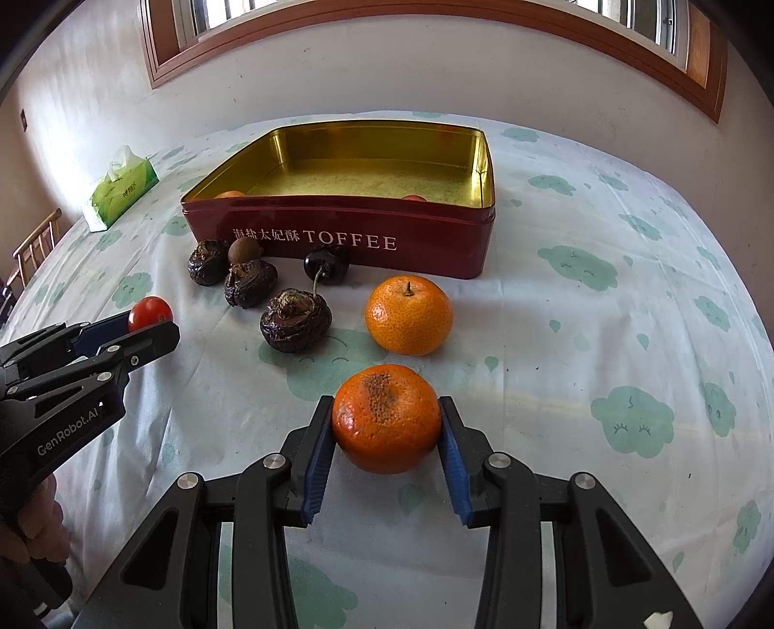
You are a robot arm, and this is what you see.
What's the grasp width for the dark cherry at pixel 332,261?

2.8 centimeters

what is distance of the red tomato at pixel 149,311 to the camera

13.6 centimeters

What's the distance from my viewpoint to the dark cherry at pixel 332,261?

17.0 centimeters

